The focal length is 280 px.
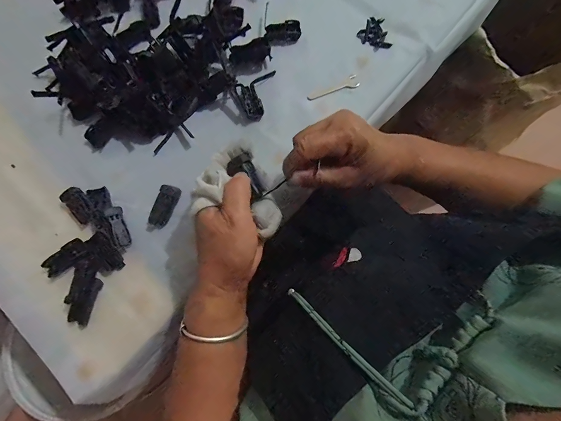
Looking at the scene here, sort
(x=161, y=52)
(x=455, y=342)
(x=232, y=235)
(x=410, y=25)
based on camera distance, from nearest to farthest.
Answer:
(x=455, y=342) → (x=232, y=235) → (x=161, y=52) → (x=410, y=25)

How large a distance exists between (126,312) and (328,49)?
1.328ft

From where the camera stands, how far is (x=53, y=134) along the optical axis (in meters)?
0.355

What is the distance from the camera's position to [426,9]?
38.7 centimetres

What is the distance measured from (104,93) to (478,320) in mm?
413

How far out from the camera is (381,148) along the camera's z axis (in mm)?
246

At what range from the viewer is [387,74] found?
37.1 centimetres

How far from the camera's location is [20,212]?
334mm

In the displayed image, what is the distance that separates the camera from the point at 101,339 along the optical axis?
30.0 centimetres

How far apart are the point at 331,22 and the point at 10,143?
439 millimetres

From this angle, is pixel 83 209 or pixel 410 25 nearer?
pixel 83 209

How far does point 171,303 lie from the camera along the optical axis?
1.012 ft

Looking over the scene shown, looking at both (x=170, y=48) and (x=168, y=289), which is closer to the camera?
(x=168, y=289)

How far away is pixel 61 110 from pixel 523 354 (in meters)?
0.497

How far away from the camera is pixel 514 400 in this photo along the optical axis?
0.133 m

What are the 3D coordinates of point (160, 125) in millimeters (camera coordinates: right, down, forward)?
(-147, -104, 349)

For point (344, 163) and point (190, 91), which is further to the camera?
point (190, 91)

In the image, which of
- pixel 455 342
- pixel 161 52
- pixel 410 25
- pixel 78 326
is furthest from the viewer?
pixel 410 25

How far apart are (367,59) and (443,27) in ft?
0.372

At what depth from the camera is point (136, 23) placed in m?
0.380

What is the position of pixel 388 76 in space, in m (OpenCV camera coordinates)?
(0.141, -0.174, 0.372)

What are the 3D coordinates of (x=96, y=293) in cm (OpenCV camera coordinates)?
(-19.9, 9.0, 30.7)

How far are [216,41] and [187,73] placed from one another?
0.194ft
